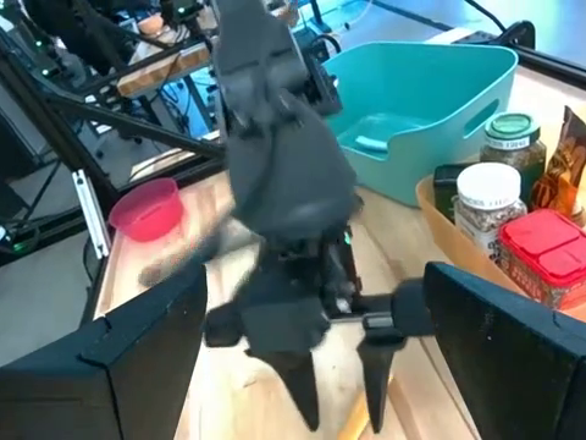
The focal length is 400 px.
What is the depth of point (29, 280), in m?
2.39
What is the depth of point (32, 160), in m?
3.71
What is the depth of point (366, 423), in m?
0.31
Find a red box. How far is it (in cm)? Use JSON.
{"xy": [558, 262], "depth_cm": 26.5}
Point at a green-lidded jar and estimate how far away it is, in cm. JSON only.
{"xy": [514, 147], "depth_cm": 34.4}
